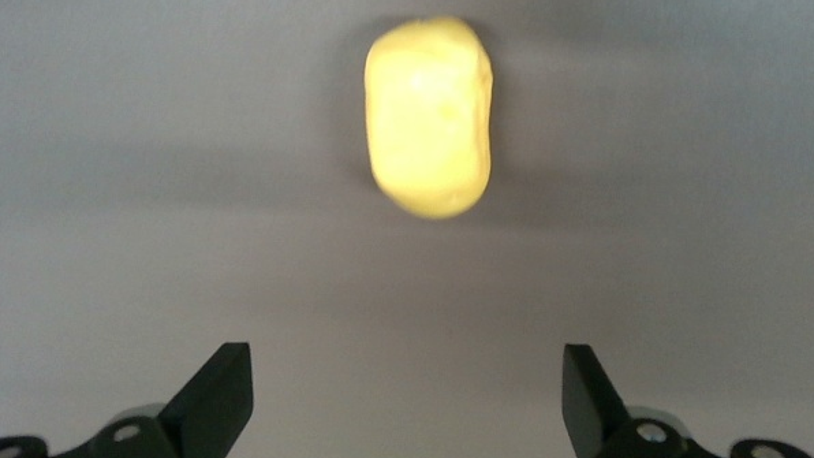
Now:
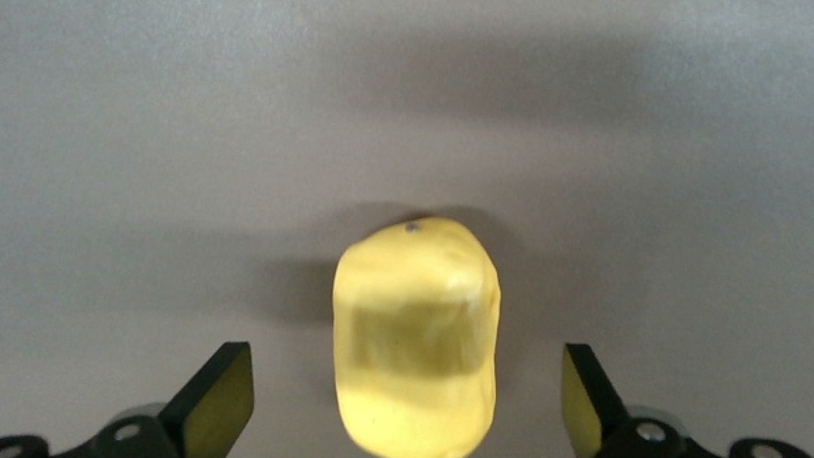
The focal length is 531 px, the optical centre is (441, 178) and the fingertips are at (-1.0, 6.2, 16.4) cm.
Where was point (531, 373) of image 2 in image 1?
[522, 158]
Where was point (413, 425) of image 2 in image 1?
[425, 171]
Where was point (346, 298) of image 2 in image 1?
[375, 71]
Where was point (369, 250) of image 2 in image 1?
[392, 36]
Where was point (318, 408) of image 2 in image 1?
[353, 191]
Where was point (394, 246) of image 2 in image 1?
[410, 30]
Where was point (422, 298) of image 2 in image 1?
[432, 68]
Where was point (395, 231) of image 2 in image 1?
[411, 22]
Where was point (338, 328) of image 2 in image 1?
[369, 98]
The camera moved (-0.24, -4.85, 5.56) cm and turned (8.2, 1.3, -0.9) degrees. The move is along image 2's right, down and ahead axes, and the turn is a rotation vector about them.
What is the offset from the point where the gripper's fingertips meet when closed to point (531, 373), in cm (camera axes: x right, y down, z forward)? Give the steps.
Same point in image 1: (522, 158)
Lens distortion: small
With the camera's turn undone = (522, 158) rotated by (-8.2, -1.3, 0.9) degrees = (510, 235)
Parallax in y = 235 - 373 = -138 px
Pixels from centre = 235 - 178 = 57 px
Depth = (focal length × move down - pixels from centre × move ahead) / parallax = (531 × (-4.85) - 57 × 5.56) / (-138) = (-2575.35 - 316.92) / (-138) = -2892.27 / (-138) = 21.0 cm
Right of the camera = (x - centre x) × depth / focal length = (531 - 441) × 21.0 / 531 = 3.6 cm
Down from the camera = (y - centre y) × depth / focal length = (373 - 178) × 21.0 / 531 = 7.7 cm
Offset = (right, down, depth) - fingertips = (3.6, 7.7, 21.0) - (-1.0, 6.2, 16.4) = (4.6, 1.5, 4.6) cm
Between the fingers? no
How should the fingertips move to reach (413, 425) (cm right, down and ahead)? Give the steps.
Same point in image 1: (425, 171)
Lens distortion: small
With the camera's turn undone = (425, 171) rotated by (-8.2, -1.3, 0.9) degrees = (412, 247)
Parallax in y = 247 - 425 = -178 px
Pixels from centre = 247 - 178 = 69 px
Depth = (focal length × move down - pixels from centre × move ahead) / parallax = (531 × (-4.85) - 69 × 5.56) / (-178) = (-2575.35 - 383.64) / (-178) = -2958.99 / (-178) = 16.6 cm
Right of the camera = (x - centre x) × depth / focal length = (413 - 441) × 16.6 / 531 = -0.9 cm
Down from the camera = (y - centre y) × depth / focal length = (425 - 178) × 16.6 / 531 = 7.7 cm
Offset = (right, down, depth) - fingertips = (-0.9, 7.7, 16.6) - (-1.0, 6.2, 16.4) = (0.1, 1.5, 0.2) cm
Between the fingers? maybe
